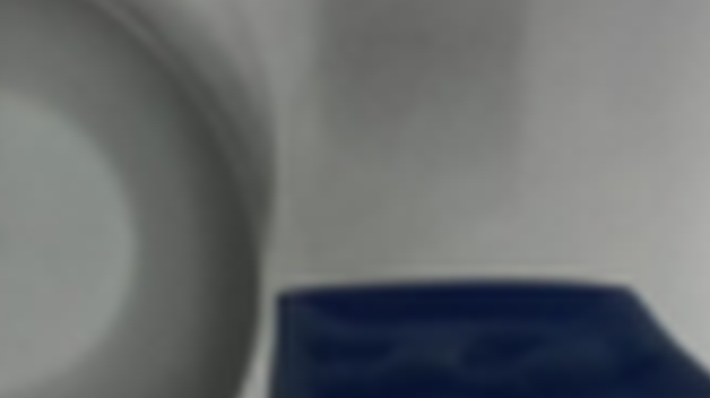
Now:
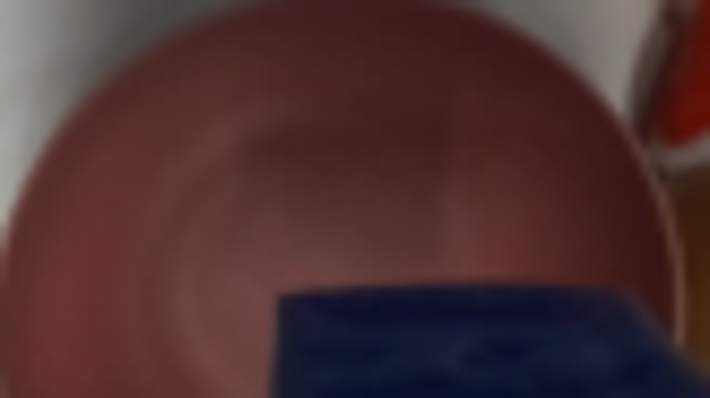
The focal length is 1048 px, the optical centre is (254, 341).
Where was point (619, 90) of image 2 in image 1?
out of view
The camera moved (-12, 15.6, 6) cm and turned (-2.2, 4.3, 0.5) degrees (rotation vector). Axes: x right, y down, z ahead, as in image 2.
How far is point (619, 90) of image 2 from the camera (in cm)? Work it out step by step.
Same point in image 1: out of view, so can't triangulate
Depth by eye ≈ 30.1 cm
